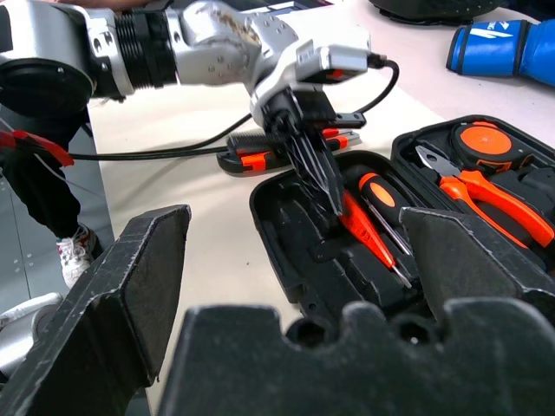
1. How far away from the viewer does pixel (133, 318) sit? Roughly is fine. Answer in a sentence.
The camera is separated from pixel (133, 318) by 6 centimeters.
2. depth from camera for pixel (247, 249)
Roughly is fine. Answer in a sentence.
The range from the camera to pixel (247, 249) is 28 centimeters.
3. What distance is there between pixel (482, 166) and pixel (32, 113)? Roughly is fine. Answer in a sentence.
As the crow flies, pixel (482, 166) to pixel (32, 113) is 38 centimeters.
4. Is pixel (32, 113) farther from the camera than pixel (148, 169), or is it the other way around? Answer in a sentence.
In terms of distance to the camera, between pixel (32, 113) and pixel (148, 169) the larger belongs to pixel (148, 169).
